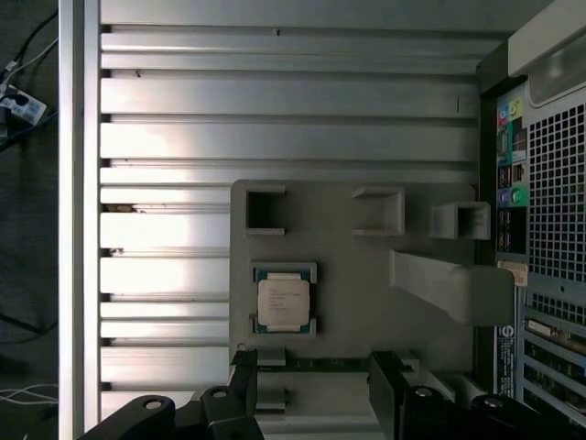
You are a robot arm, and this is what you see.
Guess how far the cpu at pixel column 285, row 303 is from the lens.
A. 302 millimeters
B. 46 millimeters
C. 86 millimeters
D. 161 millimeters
A
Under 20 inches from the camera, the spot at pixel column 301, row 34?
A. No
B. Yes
B
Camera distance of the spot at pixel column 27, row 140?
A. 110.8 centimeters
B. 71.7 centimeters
A
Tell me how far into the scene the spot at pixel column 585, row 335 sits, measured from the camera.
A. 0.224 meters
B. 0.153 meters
A
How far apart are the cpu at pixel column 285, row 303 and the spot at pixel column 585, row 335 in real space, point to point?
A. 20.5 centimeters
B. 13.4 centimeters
A
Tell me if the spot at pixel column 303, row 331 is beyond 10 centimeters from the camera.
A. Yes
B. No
A
